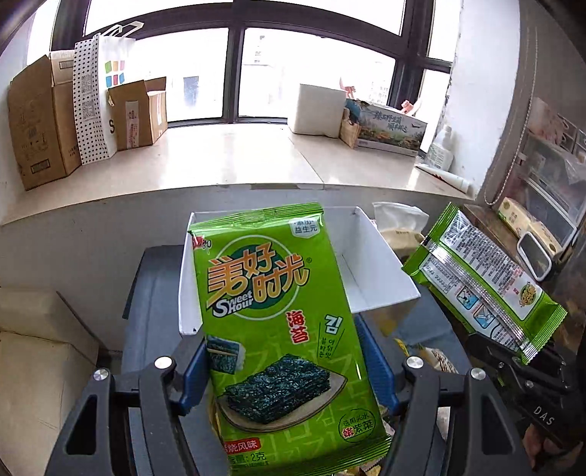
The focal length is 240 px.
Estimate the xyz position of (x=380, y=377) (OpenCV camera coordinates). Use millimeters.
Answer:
(34, 52, 73)

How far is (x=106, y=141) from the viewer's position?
1.538 feet

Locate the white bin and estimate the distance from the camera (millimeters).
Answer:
[374,272], 371 millimeters

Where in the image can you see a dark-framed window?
(233, 55)

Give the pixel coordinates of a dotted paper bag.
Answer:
[100, 101]

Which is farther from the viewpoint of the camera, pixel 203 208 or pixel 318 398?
pixel 203 208

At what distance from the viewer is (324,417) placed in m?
0.074

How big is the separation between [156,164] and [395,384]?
1.892 ft

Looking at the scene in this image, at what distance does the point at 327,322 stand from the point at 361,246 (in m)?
0.331

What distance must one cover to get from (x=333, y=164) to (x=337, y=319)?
0.509 meters

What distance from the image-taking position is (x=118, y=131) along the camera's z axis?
0.511 meters

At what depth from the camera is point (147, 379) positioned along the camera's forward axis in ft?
0.190

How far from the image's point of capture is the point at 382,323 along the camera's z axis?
282 mm

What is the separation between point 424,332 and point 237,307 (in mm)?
396

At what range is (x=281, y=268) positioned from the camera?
0.342 feet

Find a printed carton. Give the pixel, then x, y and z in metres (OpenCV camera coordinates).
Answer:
(390, 131), at (0.340, -0.378, 0.715)

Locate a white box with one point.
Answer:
(317, 108)

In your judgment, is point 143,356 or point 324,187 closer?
point 143,356

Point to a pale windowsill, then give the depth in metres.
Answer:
[203, 158], 0.496 metres

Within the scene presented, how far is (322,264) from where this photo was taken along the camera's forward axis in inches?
4.29

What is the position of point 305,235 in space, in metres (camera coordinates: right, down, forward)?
(0.006, -0.001, 0.115)

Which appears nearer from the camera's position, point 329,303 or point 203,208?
point 329,303

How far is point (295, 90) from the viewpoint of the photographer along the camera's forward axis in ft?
2.215
